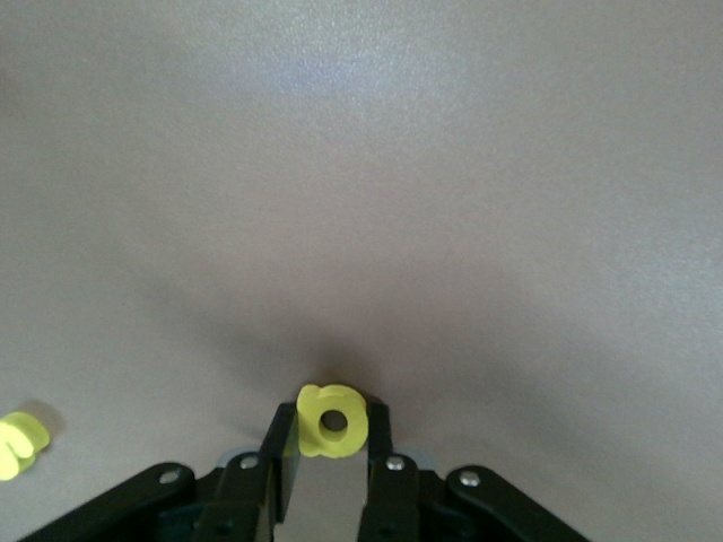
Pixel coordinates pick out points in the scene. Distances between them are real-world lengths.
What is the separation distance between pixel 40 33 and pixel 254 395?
142mm

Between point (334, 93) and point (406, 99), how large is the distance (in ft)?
0.08

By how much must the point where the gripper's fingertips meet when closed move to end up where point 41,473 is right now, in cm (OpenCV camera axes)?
(-11.7, 2.0, 0.8)

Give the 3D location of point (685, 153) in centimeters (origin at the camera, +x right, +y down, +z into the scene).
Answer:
(10.2, -3.8, 13.8)

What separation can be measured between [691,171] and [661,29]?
4.4cm

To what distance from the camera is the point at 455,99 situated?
0.14 m

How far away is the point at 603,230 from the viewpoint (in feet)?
0.47

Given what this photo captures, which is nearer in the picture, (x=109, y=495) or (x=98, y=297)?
(x=109, y=495)

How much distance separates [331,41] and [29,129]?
0.11 m

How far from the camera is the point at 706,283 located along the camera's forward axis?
144 mm

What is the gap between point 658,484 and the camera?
157 millimetres

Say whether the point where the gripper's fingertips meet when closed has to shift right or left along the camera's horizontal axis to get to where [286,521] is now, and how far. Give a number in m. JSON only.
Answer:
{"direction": "left", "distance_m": 0.020}

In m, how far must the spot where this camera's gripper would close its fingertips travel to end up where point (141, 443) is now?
0.07

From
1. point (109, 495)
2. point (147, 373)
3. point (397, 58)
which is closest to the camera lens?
point (109, 495)

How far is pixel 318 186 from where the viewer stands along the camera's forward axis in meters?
0.15

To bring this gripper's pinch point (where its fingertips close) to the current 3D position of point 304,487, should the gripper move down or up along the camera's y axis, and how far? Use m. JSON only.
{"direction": "down", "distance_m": 0.022}

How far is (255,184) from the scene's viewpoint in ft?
0.48

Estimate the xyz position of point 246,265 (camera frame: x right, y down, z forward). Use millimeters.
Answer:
(-41, -2, 152)

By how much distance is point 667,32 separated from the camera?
13.2 centimetres

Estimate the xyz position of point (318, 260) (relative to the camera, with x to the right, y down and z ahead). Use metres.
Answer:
(-0.016, -0.004, 0.150)

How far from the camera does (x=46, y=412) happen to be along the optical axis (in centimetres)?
16.6

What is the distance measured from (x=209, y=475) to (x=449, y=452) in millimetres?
84

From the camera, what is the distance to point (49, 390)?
0.17m

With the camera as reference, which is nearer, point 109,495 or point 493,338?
point 109,495

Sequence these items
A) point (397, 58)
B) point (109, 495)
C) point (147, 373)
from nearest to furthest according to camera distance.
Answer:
1. point (109, 495)
2. point (397, 58)
3. point (147, 373)

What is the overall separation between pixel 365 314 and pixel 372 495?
63mm
